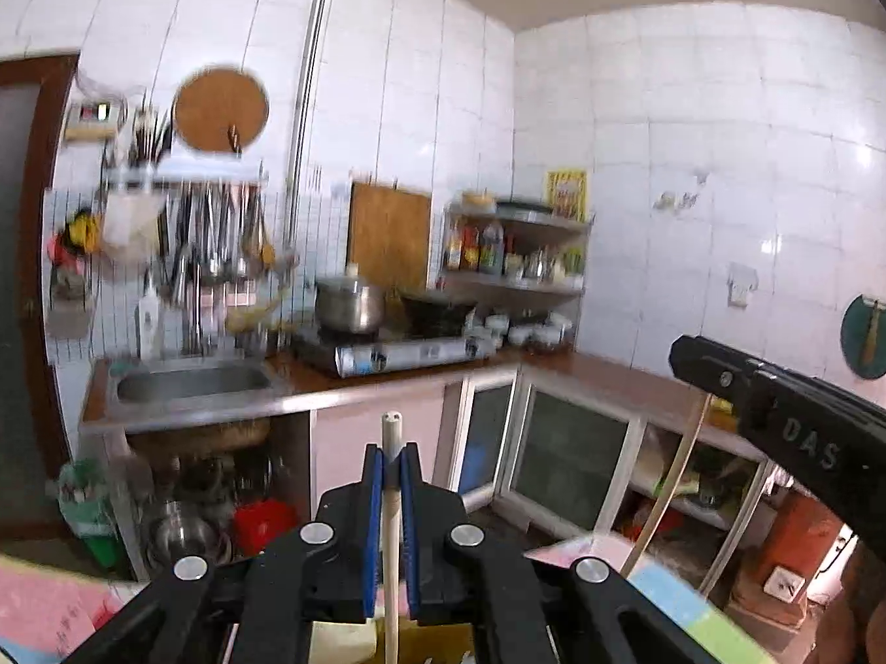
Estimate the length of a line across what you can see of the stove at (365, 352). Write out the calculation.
True size: about 74.6 cm
Edge pixels: (294, 351), (490, 356)
Size in pixels = sqrt((490 - 294)^2 + (356 - 351)^2) = 196 px
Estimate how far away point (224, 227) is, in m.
1.28
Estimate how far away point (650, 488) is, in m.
1.18
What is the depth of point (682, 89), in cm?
121.5
